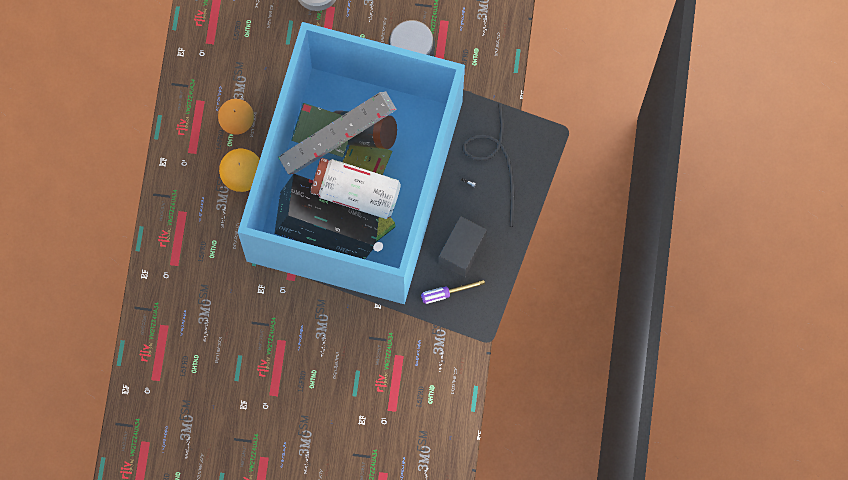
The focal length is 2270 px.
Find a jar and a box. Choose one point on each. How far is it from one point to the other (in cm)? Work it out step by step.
Jar: pixel (355, 188), depth ≈ 398.7 cm
Box: pixel (337, 133), depth ≈ 398.2 cm
Offset in the image plane ≈ 10.1 cm
Depth offset = 398.7 - 398.2 = 0.5 cm
Total distance = √(offset in the image plane² + depth offset²) = √(10.1² + 0.5²) = 10.1 cm
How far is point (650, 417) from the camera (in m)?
3.844
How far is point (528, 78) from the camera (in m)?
4.994
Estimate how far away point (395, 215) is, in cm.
417.1
